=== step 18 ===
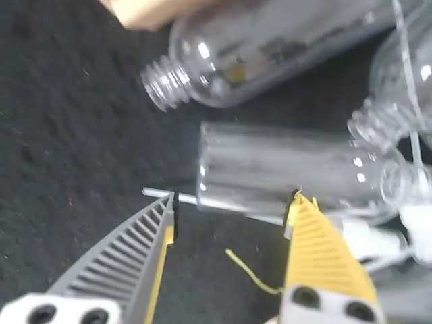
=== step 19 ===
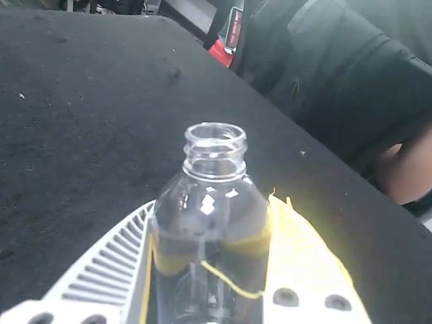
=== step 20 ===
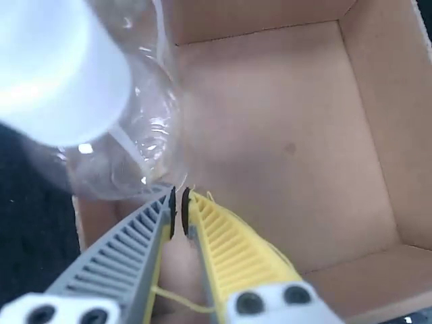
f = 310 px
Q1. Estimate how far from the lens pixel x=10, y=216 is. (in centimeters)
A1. 16.3 cm

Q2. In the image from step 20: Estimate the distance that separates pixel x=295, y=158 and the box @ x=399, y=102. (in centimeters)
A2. 6.2 cm

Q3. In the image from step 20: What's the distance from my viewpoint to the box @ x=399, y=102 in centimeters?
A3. 16.6 cm

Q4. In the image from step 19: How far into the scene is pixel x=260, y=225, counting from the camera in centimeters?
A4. 10.7 cm

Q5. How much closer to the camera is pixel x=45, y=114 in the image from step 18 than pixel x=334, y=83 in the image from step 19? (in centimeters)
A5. 38.6 cm

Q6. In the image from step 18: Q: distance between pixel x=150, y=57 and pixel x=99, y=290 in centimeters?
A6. 11.4 cm

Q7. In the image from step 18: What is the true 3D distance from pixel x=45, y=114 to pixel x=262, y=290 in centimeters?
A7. 16.8 cm

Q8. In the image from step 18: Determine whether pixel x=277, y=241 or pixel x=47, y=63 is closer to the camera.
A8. pixel x=47, y=63

